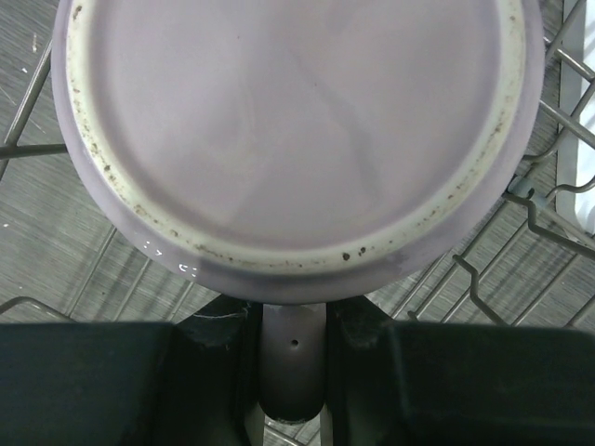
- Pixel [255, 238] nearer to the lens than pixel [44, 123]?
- yep
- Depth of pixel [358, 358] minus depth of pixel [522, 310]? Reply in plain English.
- My estimate is -0.203 metres.
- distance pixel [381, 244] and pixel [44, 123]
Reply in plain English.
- Best guess: 0.247 metres.
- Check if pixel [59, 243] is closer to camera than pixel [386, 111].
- nope
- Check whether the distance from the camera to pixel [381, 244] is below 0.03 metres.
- nope
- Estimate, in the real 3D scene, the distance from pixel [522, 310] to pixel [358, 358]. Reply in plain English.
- Close to 0.258 metres.
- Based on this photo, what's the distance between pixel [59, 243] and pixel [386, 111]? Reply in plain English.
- It's about 0.256 metres.
